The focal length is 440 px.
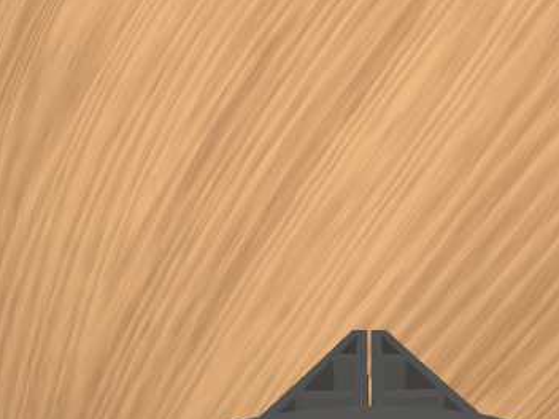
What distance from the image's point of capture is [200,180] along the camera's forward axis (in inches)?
5.87

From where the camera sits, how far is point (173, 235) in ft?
0.51

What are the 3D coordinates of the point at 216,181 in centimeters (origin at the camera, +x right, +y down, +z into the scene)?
(-2.1, -0.9, 14.8)

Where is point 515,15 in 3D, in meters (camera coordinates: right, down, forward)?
(0.073, -0.064, 0.119)

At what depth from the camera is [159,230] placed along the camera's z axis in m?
0.16

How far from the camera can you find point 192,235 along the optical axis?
15.4 cm

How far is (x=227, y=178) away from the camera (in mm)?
147

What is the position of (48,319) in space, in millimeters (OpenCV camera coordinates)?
(-104, 47, 176)

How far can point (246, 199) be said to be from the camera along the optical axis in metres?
0.15

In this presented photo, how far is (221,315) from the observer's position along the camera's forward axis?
0.518 feet

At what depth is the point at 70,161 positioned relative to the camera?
158 mm

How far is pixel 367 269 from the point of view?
14.5 cm
